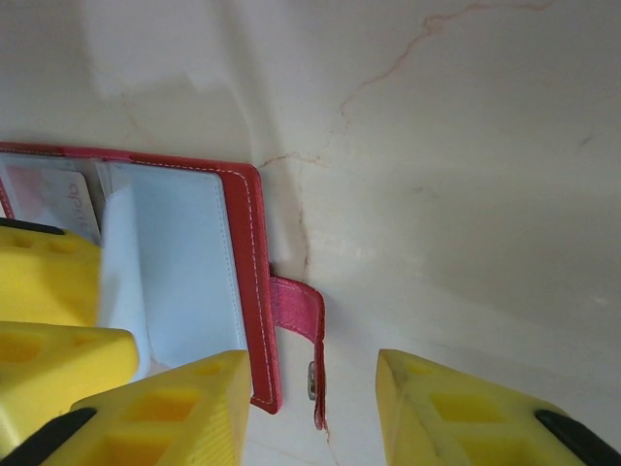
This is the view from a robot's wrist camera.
**Compared with the jaws, is the card holder at pixel column 278, row 301 on the left or the right?
(1) right (2) left**
(2)

**Determine the axial distance between the fingertips and the card holder at pixel column 278, row 301.
(1) 4.1 centimeters (2) 6.5 centimeters**
(1)

